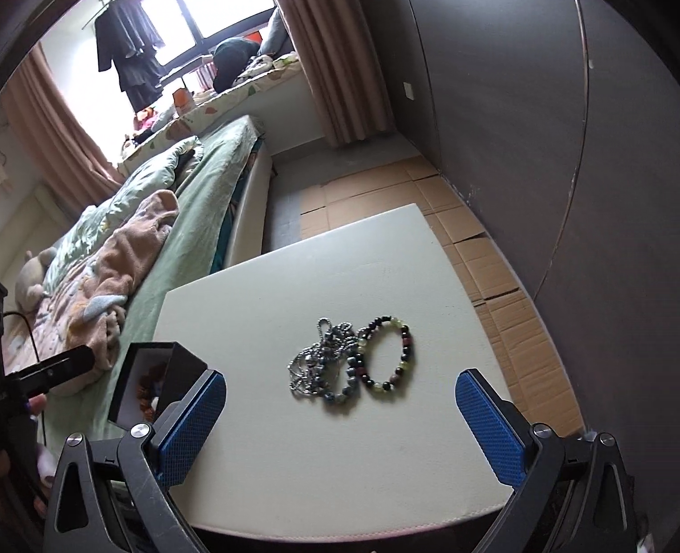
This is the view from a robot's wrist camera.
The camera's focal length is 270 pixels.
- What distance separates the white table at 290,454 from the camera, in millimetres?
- 202 mm
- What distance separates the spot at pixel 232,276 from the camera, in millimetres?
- 388 mm
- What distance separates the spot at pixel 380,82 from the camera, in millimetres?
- 1333 mm
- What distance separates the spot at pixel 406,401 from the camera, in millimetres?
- 207 mm
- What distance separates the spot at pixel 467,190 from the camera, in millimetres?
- 922 mm
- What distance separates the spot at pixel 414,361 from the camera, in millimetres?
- 227 mm
